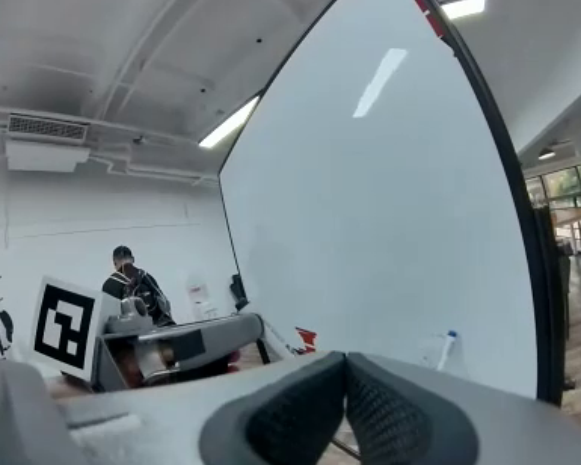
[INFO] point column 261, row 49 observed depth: 249.7 centimeters.
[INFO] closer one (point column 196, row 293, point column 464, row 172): Point column 464, row 172.
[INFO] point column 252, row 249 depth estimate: 99.4 centimeters.
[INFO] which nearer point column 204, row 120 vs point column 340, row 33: Point column 340, row 33.
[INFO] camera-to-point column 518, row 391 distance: 18.8 centimeters.
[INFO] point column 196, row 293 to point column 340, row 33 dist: 377.9 centimeters.
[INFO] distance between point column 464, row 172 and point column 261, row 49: 322.5 centimeters.
